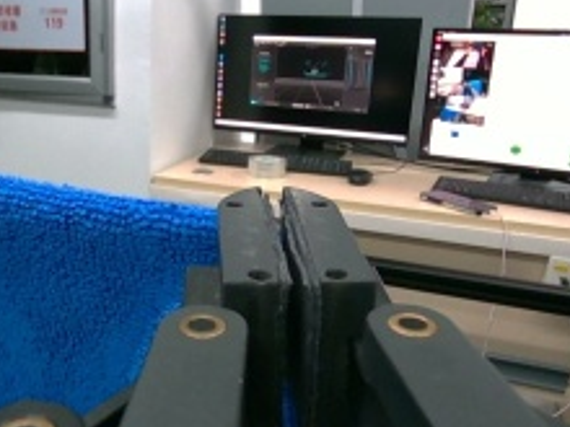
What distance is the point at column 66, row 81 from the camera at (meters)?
1.407 meters
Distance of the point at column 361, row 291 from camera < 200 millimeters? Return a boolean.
True
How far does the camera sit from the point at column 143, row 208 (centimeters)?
12.4 centimeters
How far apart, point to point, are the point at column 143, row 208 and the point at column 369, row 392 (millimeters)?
68 millimeters
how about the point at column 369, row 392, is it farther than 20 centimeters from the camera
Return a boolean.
False
